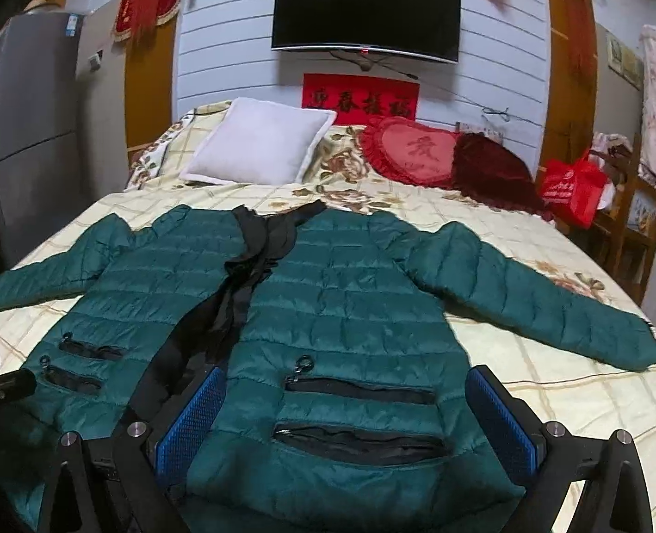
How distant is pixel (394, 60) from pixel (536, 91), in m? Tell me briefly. roughly 0.694 m
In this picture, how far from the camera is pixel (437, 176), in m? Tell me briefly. Estimated at 0.996 m.
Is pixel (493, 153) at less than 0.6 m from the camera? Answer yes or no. no
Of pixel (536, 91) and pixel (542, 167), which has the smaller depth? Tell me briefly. Should be pixel (536, 91).
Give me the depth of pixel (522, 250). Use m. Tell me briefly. Approximately 0.481 m.
